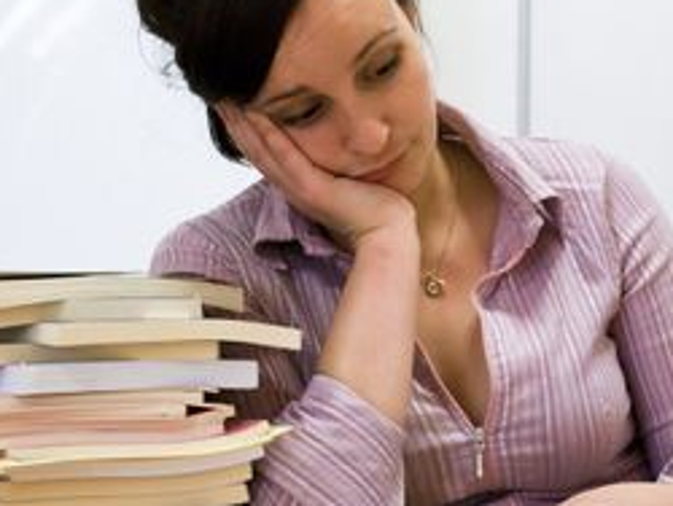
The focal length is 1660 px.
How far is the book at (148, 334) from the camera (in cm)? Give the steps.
Opposite edges: (29, 332), (302, 335)
Physical span ≈ 18.9 cm
Apparent span = sqrt((302 - 29)^2 + (335 - 332)^2) = 273 px
Distance from the camera = focal length * physical span / apparent span = 1660 * 18.9 / 273 = 114.9 cm
